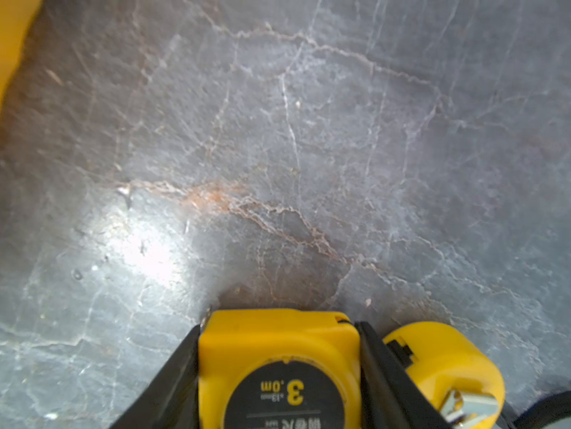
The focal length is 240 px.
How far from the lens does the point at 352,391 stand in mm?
80

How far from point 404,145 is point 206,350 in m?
0.095

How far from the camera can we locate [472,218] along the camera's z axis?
0.104 metres

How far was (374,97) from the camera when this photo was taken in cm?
8.4

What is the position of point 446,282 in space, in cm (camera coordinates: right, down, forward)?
(7.3, 2.9, 11.2)

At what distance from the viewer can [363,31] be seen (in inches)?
3.04

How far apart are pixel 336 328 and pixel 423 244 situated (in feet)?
0.172

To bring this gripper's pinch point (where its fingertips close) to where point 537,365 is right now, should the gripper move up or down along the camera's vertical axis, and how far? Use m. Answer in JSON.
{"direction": "down", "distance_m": 0.029}

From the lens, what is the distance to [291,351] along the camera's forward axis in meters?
0.077

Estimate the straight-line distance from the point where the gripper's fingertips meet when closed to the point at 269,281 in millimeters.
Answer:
24

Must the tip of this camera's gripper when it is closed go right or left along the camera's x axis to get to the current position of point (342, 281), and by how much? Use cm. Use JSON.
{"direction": "right", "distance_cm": 2.6}

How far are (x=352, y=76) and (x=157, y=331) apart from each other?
0.382 ft

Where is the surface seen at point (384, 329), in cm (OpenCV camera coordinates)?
(4.6, 4.9, 11.4)

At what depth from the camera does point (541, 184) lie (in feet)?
0.342

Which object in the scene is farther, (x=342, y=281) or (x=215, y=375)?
(x=342, y=281)

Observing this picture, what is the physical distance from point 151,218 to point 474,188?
126 mm

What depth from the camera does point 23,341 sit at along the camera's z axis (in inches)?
3.55

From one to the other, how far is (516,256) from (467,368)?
5.4cm

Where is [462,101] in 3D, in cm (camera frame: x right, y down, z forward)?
(6.5, -3.9, 8.9)

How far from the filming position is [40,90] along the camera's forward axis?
0.226 feet

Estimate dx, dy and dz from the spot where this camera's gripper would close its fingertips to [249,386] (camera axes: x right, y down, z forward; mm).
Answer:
(-10, 2, -21)

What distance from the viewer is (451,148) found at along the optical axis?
0.306 feet

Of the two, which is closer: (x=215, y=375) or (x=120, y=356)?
(x=215, y=375)

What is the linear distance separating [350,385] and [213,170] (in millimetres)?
80
